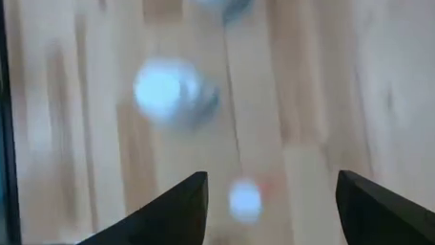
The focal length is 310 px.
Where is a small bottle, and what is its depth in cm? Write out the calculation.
Location: (244, 199)
Opposite edges: (229, 201), (261, 201)
Span in pixels = 261 - 229 = 32 px
Physical span ≈ 2.6 cm
Depth = focal length × physical span / span in pixels = 310 × 2.6 / 32 = 25.2 cm
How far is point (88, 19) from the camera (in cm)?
35.4
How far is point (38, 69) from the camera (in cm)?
36.7
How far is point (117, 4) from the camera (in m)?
0.35
